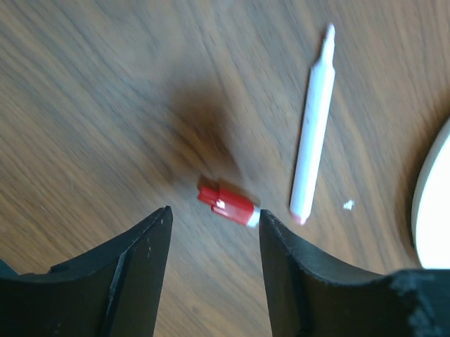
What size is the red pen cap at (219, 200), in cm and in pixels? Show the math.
Actual size ≈ 3.5 cm
Endpoints: (199, 191), (252, 215)
Size in pixels = √((252 - 199)² + (215 - 191)²) = 58 px
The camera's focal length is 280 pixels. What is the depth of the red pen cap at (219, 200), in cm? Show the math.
Distance from the camera = focal length × actual size / size in pixels = 280 × 3.5 / 58 = 16.9 cm
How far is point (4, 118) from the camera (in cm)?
14.9
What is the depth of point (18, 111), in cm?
14.8
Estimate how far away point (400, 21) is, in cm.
14.3
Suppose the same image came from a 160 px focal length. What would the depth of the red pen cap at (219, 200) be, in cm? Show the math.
Distance from the camera = focal length × actual size / size in pixels = 160 × 3.5 / 58 = 9.7 cm
